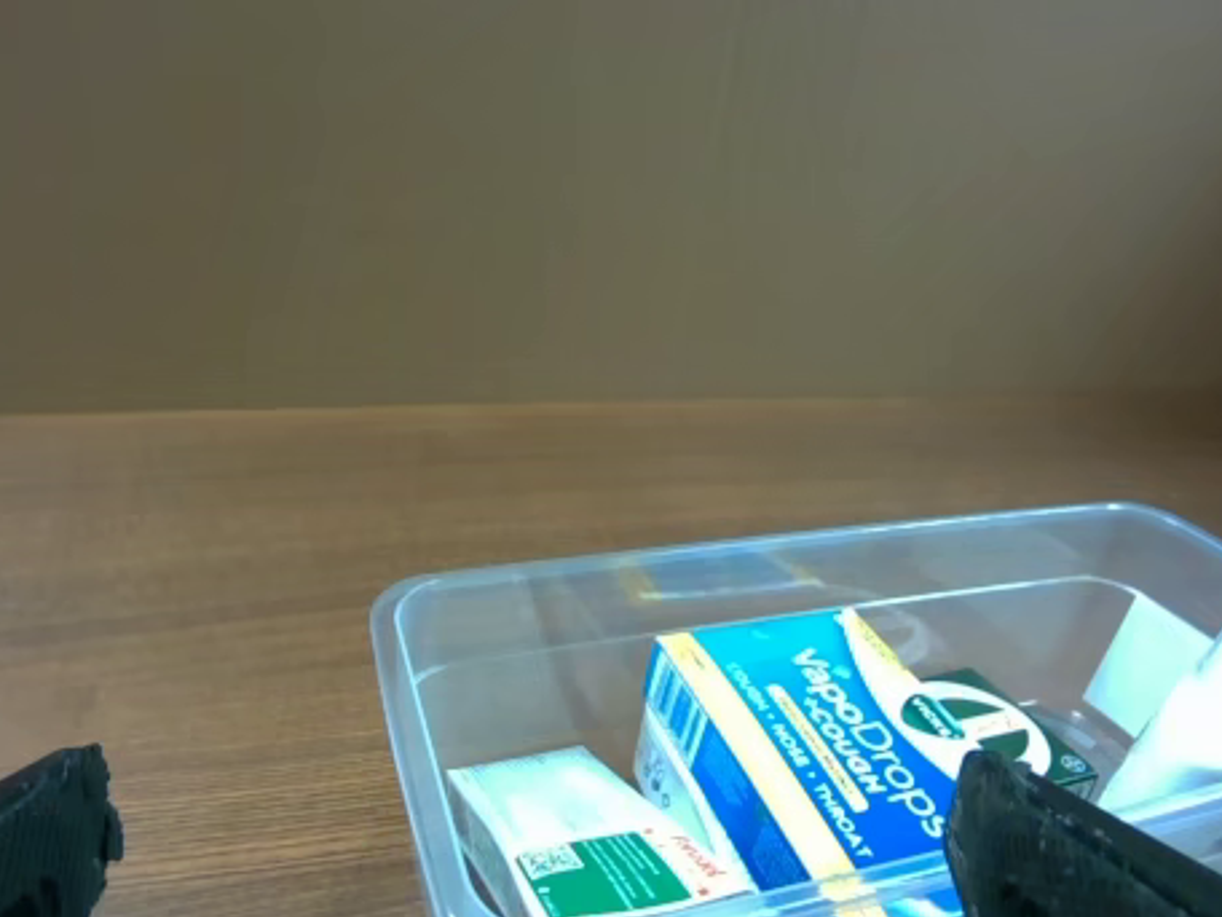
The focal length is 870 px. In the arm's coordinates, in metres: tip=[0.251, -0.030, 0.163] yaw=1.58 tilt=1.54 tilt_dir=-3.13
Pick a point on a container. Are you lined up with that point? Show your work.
Container: at (1073, 599)
Going straight down, the gripper lands: below the picture
Gap right in the picture ~ 0.228 m
Gap up in the picture ~ 0.223 m
Picture right, in the arm's axes = (cos(yaw), sin(yaw)) = (cos(1.58), sin(1.58)) = (-0.009, 1.000)
Picture up, in the arm's axes = (-sin(yaw), cos(yaw)) = (-1.000, -0.009)
Move = gap right * picture right + gap up * picture up = 0.228 * (-0.009, 1.000) + 0.223 * (-1.000, -0.009) = (-0.225, 0.226) m
Goal = tip + move = (0.251, -0.030) + (-0.225, 0.226) = (0.026, 0.196) m
Length of the move = sqrt((-0.225)**2 + 0.226**2) = 0.319 m
Lined up (within 0.02 m)? 0.319 >= 0.02, so no
